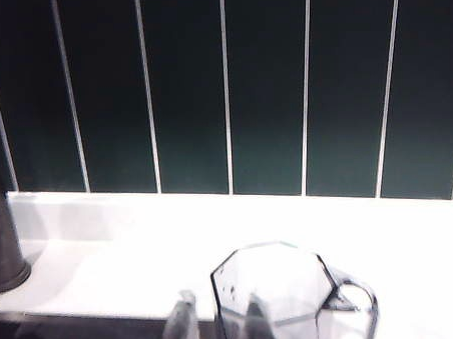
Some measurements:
By how much, and which way, is the mug @ (284, 295) off to the side of the gripper (m)?
Answer:
0.019m right.
If the end effector travels 0.07m straight along where it's pointed, does it stop short of the mug @ (284, 295)?
[A] No
[B] Yes
Answer:
B
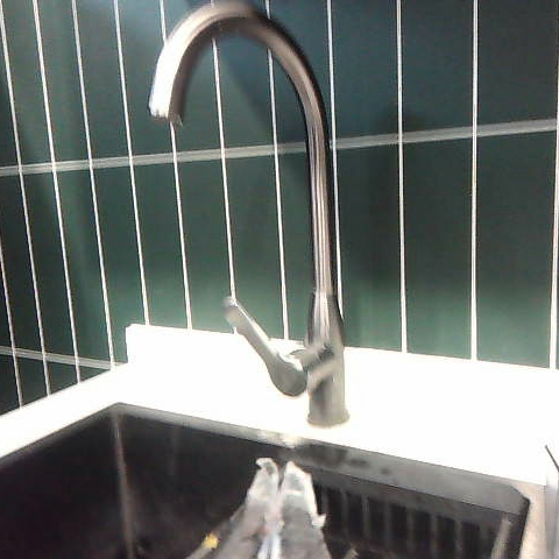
If the end effector travels 0.2m straight along where it's pointed, does it stop short of the faucet @ (320, 232)?
[A] No
[B] Yes
Answer:
B
